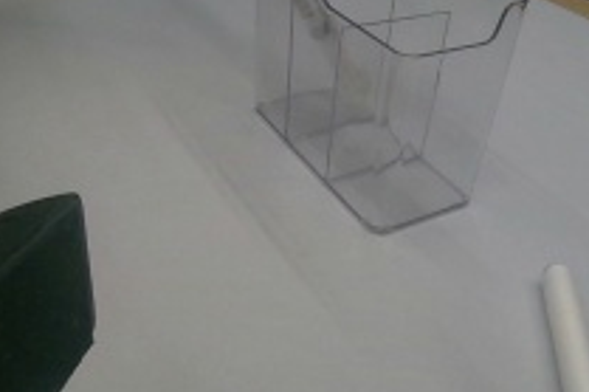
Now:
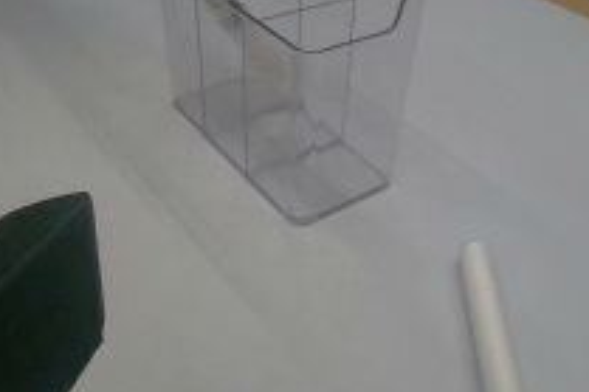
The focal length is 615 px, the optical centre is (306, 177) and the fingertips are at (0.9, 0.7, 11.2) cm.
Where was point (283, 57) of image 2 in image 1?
[370, 70]
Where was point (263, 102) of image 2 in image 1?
[347, 114]
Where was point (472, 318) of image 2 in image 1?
[554, 339]
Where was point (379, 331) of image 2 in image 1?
[455, 345]
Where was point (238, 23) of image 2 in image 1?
[327, 33]
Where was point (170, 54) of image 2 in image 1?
[258, 65]
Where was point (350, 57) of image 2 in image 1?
[438, 74]
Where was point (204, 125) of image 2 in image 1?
[285, 132]
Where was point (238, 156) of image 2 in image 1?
[318, 163]
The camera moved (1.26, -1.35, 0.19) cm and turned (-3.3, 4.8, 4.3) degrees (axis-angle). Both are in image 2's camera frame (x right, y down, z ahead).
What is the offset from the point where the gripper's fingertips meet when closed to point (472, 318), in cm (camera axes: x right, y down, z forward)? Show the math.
Match in image 1: (554, 339)
Lens distortion: small
Corrected for the turn = (554, 339) rotated by (3.3, -4.8, -4.3) degrees = (503, 281)
Parallax in y = 281 - 318 = -37 px
Pixels from centre = 281 - 177 = 104 px
Depth = (focal length · move down - pixels from centre · move ahead) / parallax = (615 · (-1.35) - 104 · 0.19) / (-37) = (-830.25 - 19.76) / (-37) = -850.01 / (-37) = 23.0 cm
Right of the camera = (x - centre x) · depth / focal length = (472 - 306) · 23.0 / 615 = 6.2 cm
Down from the camera = (y - centre y) · depth / focal length = (318 - 177) · 23.0 / 615 = 5.3 cm
Offset = (right, down, depth) - fingertips = (6.2, 5.3, 23.0) - (0.9, 0.7, 11.2) = (5.3, 4.6, 11.8) cm
Between the fingers? no
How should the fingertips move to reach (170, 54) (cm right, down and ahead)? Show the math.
Match in image 1: (258, 65)
Lens distortion: small
Corrected for the turn = (258, 65) rotated by (3.3, -4.8, -4.3) degrees = (195, 33)
Parallax in x = 195 - 170 = 25 px
Pixels from centre = 195 - 306 = -111 px
Depth = (focal length · move right - pixels from centre · move ahead) / parallax = (615 · 1.26 - (-111) · 0.19) / 25 = (774.9 - (-21.09)) / 25 = 795.99 / 25 = 31.8 cm
Right of the camera = (x - centre x) · depth / focal length = (170 - 306) · 31.8 / 615 = -7.0 cm
Down from the camera = (y - centre y) · depth / focal length = (54 - 177) · 31.8 / 615 = -6.4 cm
Offset = (right, down, depth) - fingertips = (-7.0, -6.4, 31.8) - (0.9, 0.7, 11.2) = (-7.9, -7.1, 20.6) cm
Between the fingers? no
